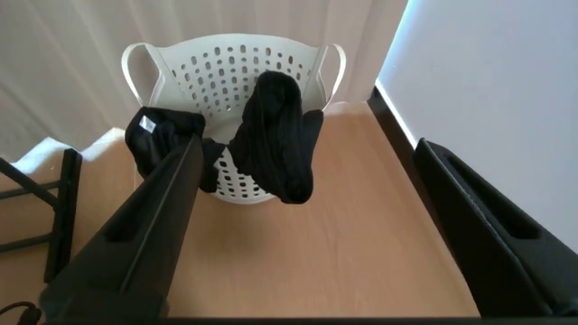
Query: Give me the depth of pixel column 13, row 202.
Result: 824 mm
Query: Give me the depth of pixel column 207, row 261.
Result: 761 mm
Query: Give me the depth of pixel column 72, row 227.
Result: 792 mm
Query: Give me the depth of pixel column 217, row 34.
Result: 759 mm
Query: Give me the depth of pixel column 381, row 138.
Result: 1014 mm
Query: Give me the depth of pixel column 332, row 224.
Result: 836 mm
